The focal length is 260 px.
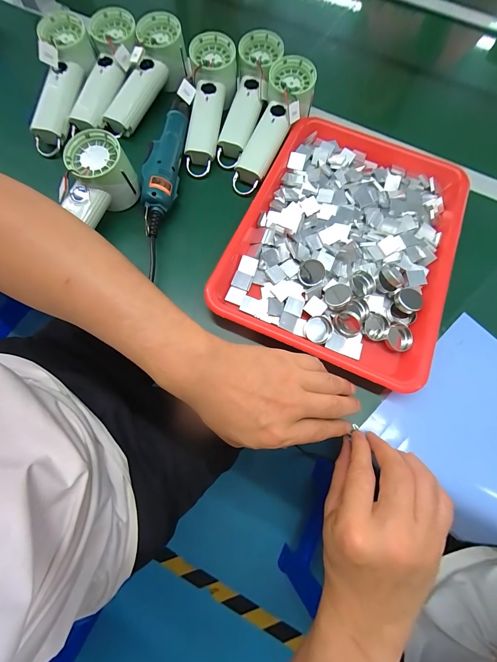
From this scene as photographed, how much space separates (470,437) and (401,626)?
203 mm

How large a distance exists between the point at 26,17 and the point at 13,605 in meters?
0.823

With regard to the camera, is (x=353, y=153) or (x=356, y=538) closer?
(x=356, y=538)

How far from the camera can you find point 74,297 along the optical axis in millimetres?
207

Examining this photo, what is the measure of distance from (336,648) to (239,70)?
644 millimetres

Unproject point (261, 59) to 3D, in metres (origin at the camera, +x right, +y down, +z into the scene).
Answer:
(0.018, -0.381, 0.371)

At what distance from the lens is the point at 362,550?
18.8 cm

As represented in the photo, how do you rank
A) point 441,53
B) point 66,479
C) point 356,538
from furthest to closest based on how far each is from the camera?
point 441,53, point 66,479, point 356,538

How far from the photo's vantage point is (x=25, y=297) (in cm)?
22.3

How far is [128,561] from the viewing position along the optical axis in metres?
0.358

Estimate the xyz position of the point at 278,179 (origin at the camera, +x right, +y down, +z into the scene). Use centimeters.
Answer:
(4.1, -20.3, 35.3)

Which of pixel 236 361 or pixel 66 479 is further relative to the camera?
pixel 66 479

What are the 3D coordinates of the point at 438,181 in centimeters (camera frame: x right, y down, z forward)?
(26.3, -20.6, 36.6)

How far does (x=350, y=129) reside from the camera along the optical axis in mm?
377

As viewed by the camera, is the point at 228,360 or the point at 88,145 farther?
the point at 88,145

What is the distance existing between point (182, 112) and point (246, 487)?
3.495 feet

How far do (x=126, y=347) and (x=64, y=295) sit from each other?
6.2cm

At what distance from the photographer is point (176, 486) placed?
400 millimetres

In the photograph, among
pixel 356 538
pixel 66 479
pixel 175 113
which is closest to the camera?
pixel 356 538

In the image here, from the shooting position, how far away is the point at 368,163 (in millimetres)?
377

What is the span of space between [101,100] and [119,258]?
1.273 ft

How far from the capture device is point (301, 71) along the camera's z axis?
0.361 metres

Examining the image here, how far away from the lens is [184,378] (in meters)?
0.216
